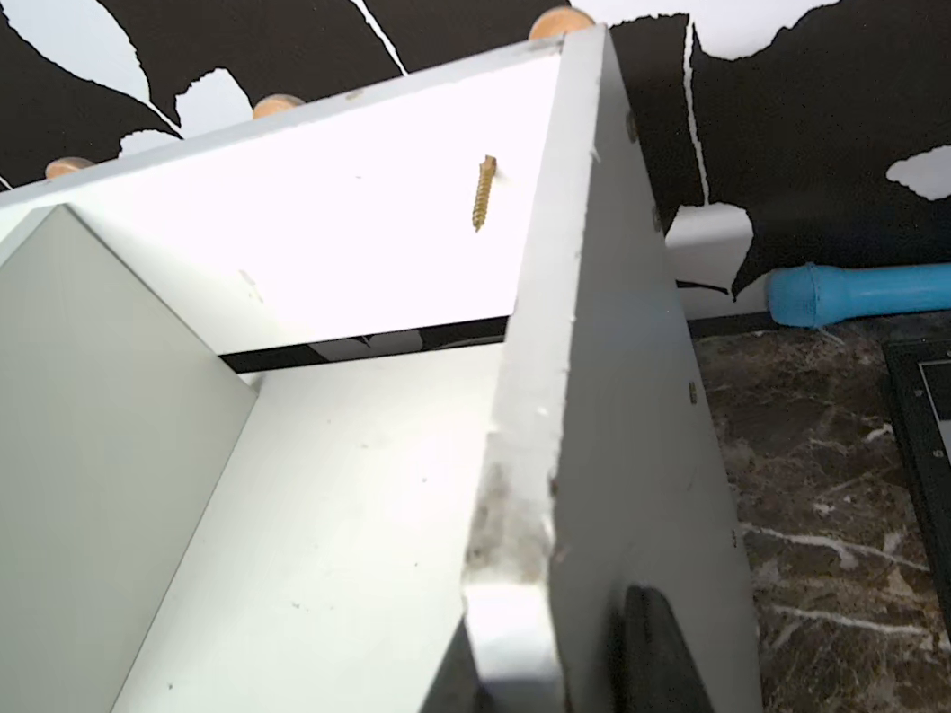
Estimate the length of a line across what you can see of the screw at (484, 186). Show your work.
Physical size: about 2.0 cm
Edges: (477, 231), (489, 156)
Size in pixels = sqrt((489 - 477)^2 + (231 - 156)^2) = 76 px
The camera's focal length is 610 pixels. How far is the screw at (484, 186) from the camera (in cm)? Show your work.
Depth = focal length * physical size / size in pixels = 610 * 2.0 / 76 = 16.1 cm
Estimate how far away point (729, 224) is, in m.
0.472
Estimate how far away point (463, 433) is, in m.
0.218
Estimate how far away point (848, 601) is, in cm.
36.5
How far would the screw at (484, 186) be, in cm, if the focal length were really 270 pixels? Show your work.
Depth = focal length * physical size / size in pixels = 270 * 2.0 / 76 = 7.1 cm
